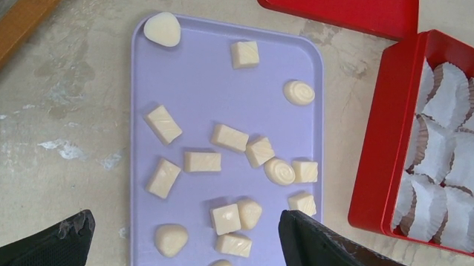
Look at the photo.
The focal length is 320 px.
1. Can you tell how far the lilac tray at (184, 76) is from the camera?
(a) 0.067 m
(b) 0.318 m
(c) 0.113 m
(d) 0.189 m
(b)
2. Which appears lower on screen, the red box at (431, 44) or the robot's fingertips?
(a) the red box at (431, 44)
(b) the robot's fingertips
(b)
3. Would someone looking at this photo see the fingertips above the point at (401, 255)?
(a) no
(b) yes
(b)
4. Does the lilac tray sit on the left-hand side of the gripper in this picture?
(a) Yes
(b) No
(a)
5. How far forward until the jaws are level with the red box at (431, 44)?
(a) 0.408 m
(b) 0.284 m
(b)
